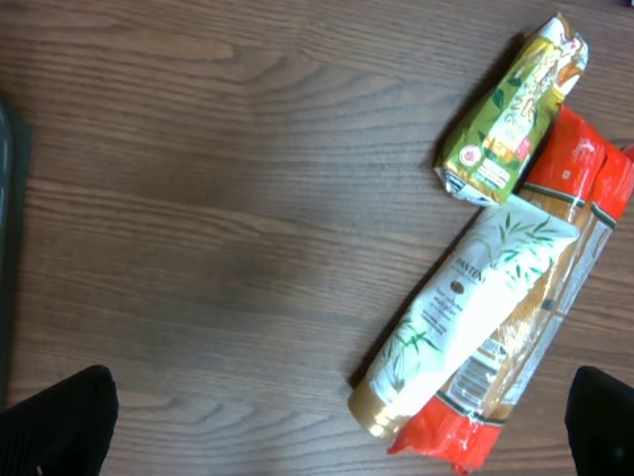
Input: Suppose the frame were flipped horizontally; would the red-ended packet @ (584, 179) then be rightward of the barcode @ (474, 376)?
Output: no
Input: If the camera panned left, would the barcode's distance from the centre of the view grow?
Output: yes
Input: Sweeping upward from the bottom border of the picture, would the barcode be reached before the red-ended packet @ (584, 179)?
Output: yes
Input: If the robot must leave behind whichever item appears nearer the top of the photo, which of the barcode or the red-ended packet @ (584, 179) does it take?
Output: the barcode
